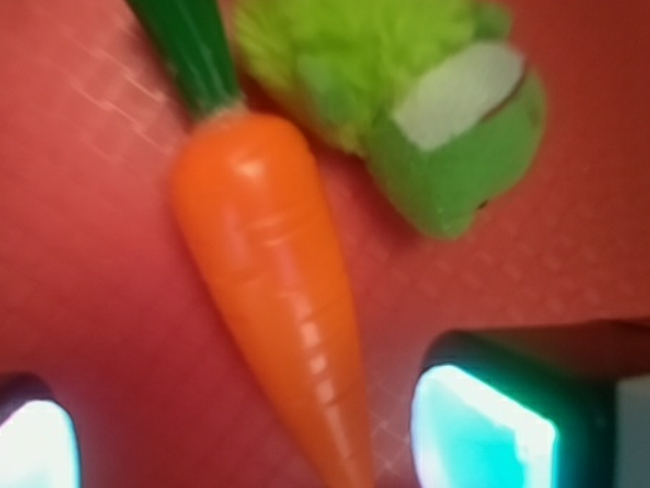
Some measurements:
**Quick check: how far is the glossy orange carrot at pixel column 273, row 288 from the surface at column 600, row 93? (in millimetres) Just the number.**
104

**What is the depth value of the glossy orange carrot at pixel column 273, row 288? (in millimetres) Just the number.**
90

**Guess how far the fuzzy lime-green plush toy at pixel column 389, row 51 is from the lens. (in millimetres) Just the number.**
80

